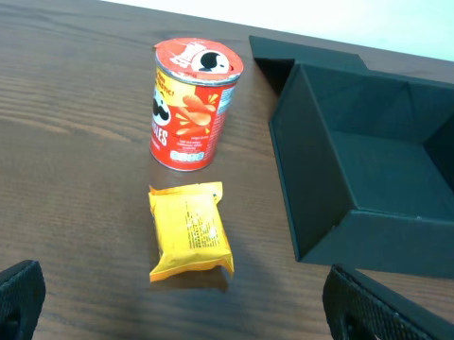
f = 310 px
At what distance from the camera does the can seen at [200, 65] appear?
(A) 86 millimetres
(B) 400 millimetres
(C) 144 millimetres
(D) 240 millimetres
D
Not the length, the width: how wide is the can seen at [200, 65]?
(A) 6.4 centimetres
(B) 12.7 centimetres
A
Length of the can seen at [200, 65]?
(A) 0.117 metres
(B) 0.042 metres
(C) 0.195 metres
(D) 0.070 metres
A
